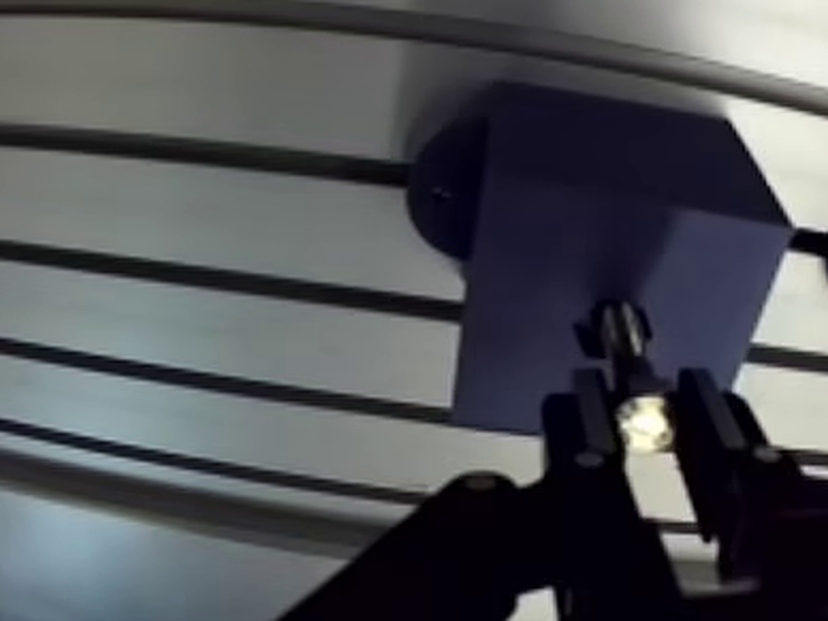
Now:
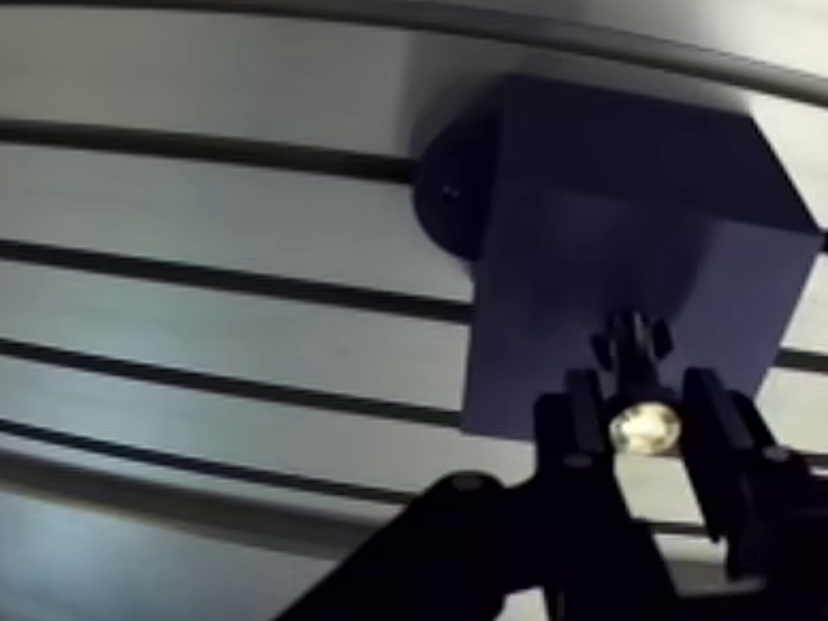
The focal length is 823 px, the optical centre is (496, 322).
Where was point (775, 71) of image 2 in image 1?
[746, 75]
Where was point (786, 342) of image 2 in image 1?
[757, 337]
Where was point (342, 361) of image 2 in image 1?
[335, 359]
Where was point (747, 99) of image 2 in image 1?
[722, 103]
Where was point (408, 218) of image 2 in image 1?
[402, 220]
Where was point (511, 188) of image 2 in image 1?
[492, 181]
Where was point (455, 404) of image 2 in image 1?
[446, 401]
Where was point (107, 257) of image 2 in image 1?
[110, 258]
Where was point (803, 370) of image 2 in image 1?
[776, 365]
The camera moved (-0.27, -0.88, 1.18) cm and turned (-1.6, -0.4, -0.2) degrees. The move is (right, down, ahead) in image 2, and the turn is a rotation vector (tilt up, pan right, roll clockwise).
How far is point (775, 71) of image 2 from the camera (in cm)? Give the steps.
Match in image 1: (746, 75)
Lens distortion: too large to triangulate
Depth ~ 22.7 cm
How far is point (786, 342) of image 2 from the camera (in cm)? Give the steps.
Match in image 1: (757, 337)
Lens distortion: too large to triangulate
Depth ~ 28.2 cm
